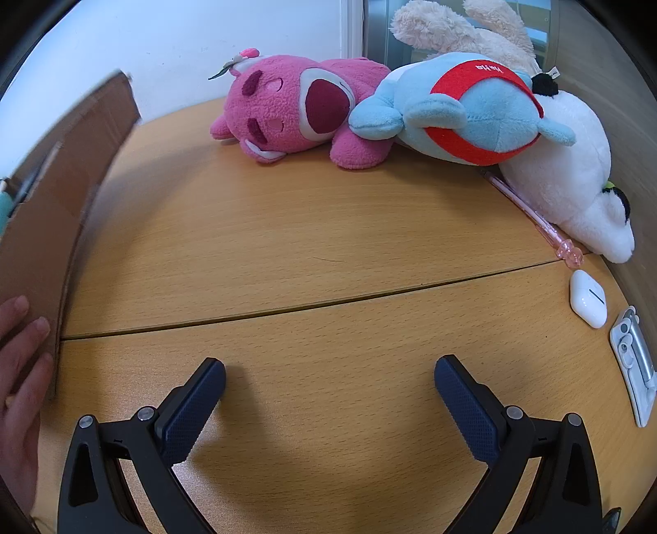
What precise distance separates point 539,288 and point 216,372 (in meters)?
0.207

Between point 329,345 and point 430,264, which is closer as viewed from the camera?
point 329,345

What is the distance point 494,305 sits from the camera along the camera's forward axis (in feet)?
0.423

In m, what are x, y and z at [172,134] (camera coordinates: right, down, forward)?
(-0.306, -0.297, 0.361)

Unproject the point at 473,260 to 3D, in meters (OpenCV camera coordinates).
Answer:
(0.097, -0.017, 0.150)

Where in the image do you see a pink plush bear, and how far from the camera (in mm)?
(300, 111), 186 mm

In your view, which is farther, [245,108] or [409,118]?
[245,108]

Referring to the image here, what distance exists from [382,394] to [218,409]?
77 mm

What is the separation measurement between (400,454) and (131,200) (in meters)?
0.341

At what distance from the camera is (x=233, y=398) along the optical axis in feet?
0.343

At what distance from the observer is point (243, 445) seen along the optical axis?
9.2cm

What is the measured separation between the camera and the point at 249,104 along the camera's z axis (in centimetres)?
18.4

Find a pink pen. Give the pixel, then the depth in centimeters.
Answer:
(534,214), 17.4 centimeters

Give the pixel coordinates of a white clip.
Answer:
(635, 366)

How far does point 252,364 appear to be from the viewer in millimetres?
115

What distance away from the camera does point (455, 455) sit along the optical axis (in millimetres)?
85

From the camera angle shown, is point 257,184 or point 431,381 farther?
point 257,184

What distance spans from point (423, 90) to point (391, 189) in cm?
9.2

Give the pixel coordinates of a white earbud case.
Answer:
(588, 299)

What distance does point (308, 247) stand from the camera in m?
0.159

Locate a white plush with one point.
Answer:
(575,173)

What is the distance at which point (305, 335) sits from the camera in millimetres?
123
